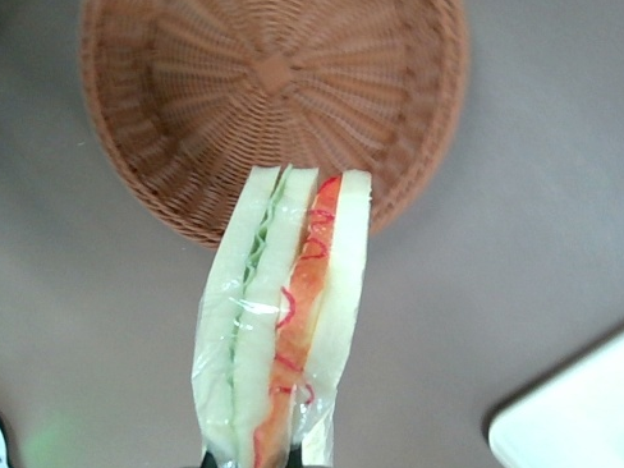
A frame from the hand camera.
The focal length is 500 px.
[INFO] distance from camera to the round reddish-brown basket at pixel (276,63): 16 in
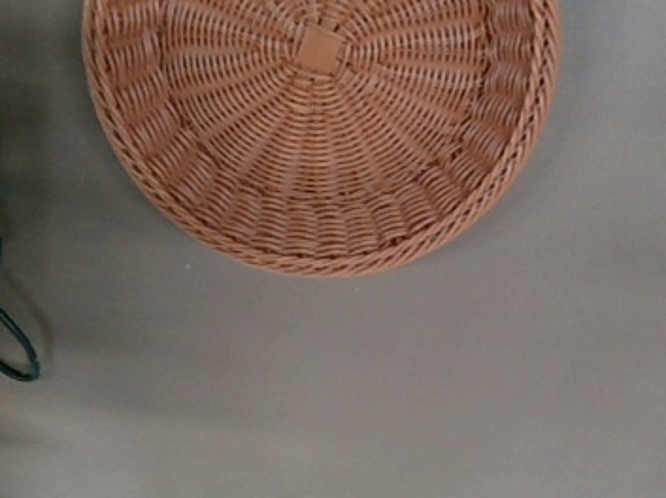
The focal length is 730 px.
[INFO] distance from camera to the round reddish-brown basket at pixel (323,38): 19 in
